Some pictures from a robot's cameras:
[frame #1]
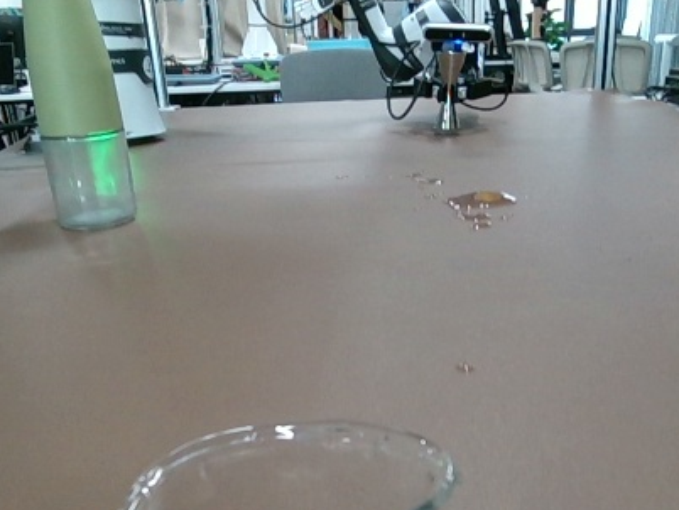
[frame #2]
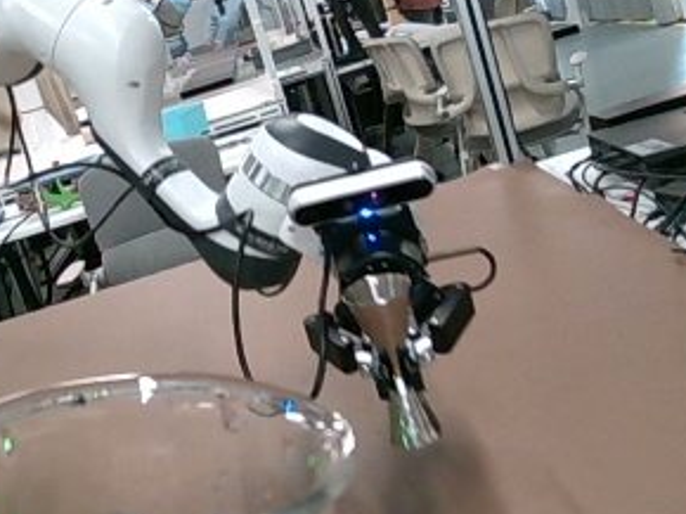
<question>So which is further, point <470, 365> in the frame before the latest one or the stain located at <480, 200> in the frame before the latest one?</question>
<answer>the stain located at <480, 200> in the frame before the latest one</answer>
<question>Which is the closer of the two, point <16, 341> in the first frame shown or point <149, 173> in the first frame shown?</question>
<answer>point <16, 341> in the first frame shown</answer>
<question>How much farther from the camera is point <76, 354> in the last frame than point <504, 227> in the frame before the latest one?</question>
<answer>35.5 inches</answer>
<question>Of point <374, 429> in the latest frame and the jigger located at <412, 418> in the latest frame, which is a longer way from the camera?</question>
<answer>point <374, 429> in the latest frame</answer>
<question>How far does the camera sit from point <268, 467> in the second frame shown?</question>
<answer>approximately 5.5 inches</answer>
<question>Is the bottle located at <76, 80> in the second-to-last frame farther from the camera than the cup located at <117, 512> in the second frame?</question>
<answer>yep</answer>
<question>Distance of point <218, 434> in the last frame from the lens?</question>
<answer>approximately 5.7 inches</answer>
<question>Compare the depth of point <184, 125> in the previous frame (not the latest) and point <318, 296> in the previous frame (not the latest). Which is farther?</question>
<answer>point <184, 125> in the previous frame (not the latest)</answer>
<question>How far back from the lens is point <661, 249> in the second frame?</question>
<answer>approximately 47.3 inches</answer>
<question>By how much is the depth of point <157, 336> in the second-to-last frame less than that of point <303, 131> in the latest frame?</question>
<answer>15.5 inches</answer>
